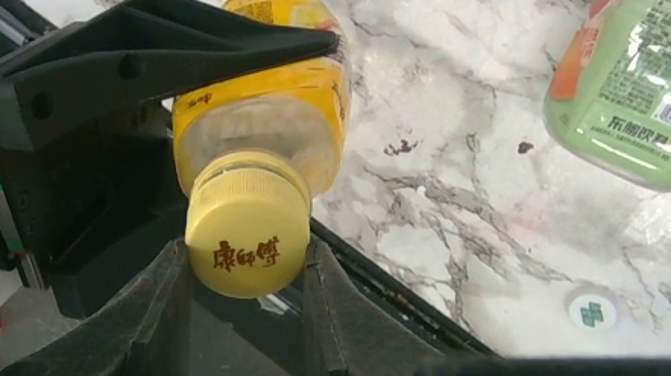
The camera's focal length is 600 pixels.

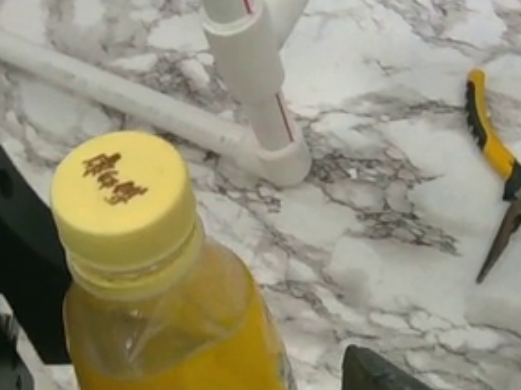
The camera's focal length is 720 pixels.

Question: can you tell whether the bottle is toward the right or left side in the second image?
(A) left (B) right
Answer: (A) left

